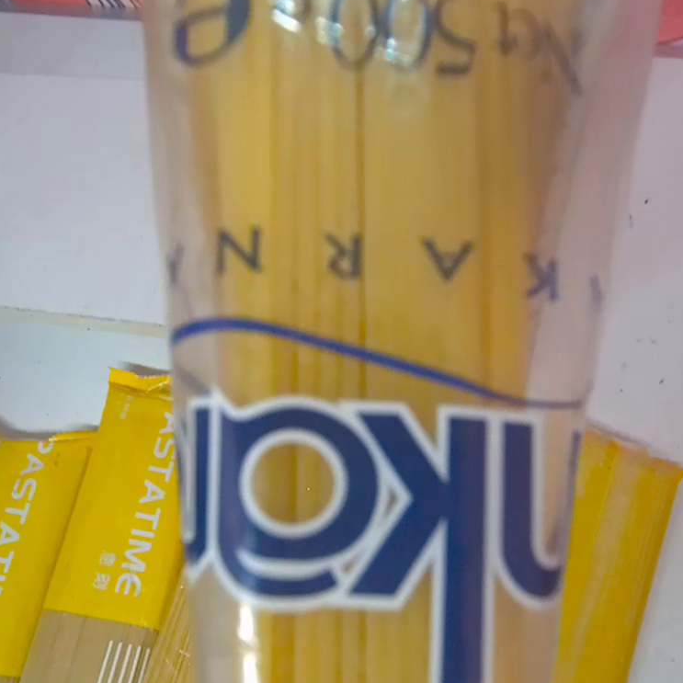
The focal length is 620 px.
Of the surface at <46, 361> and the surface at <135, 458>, the surface at <46, 361> is lower.
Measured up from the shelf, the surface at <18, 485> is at 3.0 cm.
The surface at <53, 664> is 2.6 cm above the shelf.
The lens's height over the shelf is 39.6 cm.
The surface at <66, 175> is 6.6 cm above the shelf.
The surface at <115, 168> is 6.6 cm above the shelf.
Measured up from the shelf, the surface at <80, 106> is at 6.7 cm.
